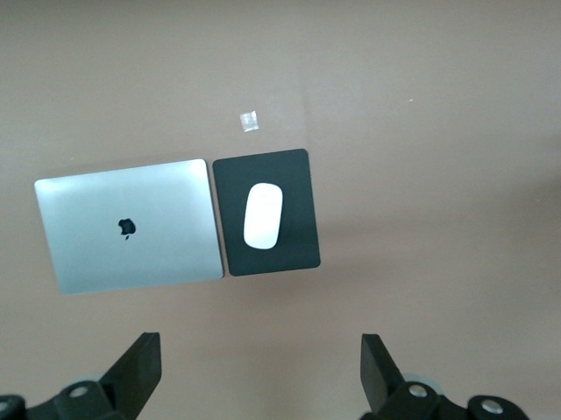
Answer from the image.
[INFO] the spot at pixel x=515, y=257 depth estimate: 58.4 cm
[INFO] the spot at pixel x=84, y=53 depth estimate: 55.3 cm
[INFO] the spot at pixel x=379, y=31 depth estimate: 53.1 cm
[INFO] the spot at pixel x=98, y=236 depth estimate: 59.7 cm
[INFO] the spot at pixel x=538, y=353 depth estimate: 61.1 cm
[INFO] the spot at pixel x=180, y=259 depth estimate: 59.7 cm
